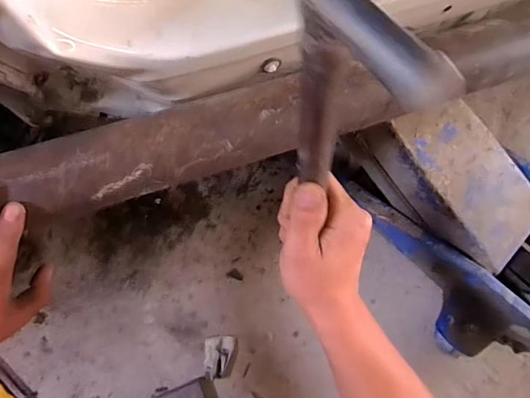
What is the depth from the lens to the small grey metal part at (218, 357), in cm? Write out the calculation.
Opposite edges: (220, 335), (220, 379)
Actual size across the line of sight ≈ 6.9 cm
Apparent size = 379 - 335 = 44 px
Focal length ≈ 430 px
Depth = focal length × actual size / apparent size = 430 × 6.9 / 44 = 67.4 cm
